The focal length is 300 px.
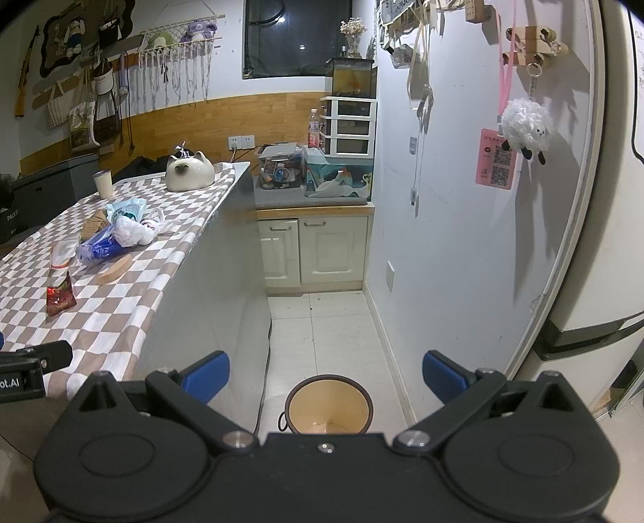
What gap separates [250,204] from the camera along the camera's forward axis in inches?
45.06

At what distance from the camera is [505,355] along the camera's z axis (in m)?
0.490

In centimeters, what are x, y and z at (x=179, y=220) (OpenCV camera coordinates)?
(-35.5, -13.9, 63.7)

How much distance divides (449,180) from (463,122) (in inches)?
6.12

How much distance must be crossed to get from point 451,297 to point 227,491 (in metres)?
0.755

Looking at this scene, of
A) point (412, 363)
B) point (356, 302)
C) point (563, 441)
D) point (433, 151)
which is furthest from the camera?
point (356, 302)

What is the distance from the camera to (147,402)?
3.03 inches

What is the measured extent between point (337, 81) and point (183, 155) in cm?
76.8

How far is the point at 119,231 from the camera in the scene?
446mm

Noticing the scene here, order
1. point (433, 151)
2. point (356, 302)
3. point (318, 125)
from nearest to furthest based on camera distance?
point (433, 151) < point (318, 125) < point (356, 302)

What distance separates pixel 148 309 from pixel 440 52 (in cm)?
87.1

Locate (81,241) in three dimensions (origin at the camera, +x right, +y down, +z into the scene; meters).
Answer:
(-0.577, -0.088, 0.518)

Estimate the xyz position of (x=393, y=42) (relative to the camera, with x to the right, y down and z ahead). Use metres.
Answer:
(0.245, -0.901, 0.858)

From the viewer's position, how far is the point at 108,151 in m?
1.532

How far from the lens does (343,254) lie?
61.83 inches

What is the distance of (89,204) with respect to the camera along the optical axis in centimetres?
84.0

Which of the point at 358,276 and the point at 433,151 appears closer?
the point at 433,151

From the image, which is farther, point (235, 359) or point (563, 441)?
point (235, 359)

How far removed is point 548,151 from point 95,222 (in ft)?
3.016

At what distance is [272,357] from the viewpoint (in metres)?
1.272

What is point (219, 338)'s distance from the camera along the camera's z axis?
0.655m

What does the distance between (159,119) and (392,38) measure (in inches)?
59.52

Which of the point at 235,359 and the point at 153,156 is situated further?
the point at 153,156
